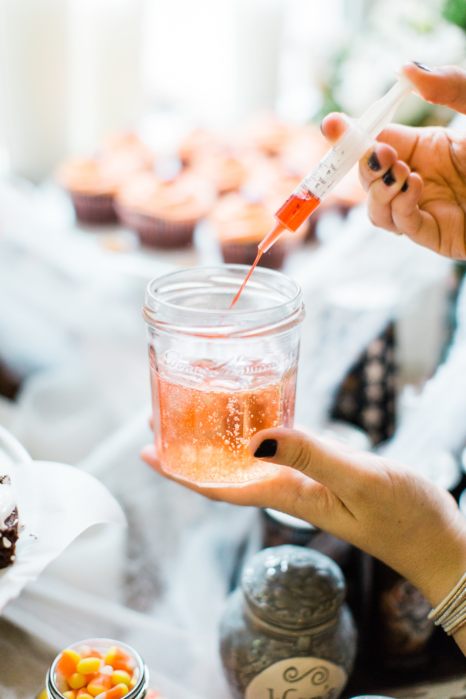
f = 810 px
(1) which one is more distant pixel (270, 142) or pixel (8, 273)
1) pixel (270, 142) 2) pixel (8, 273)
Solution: 1
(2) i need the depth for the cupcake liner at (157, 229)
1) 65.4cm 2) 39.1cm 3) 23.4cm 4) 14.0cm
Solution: 1
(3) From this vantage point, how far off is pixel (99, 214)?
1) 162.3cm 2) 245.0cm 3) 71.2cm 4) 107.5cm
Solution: 3
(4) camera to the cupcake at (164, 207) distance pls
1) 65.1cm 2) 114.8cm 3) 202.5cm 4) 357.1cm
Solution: 1
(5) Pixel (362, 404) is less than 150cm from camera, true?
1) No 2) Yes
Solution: 2
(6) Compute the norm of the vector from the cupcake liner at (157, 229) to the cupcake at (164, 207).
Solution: 1.8cm.
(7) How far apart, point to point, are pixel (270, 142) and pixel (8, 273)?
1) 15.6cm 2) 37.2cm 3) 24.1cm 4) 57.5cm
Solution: 2
